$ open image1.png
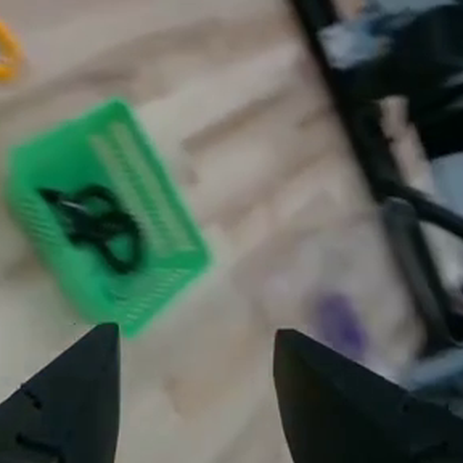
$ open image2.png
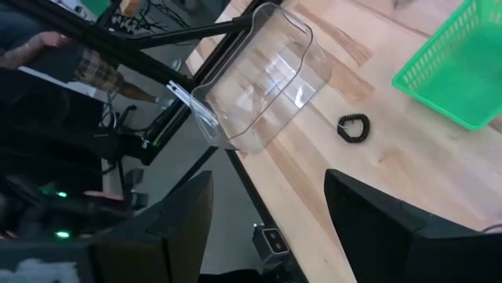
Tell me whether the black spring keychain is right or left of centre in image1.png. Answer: left
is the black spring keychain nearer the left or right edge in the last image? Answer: right
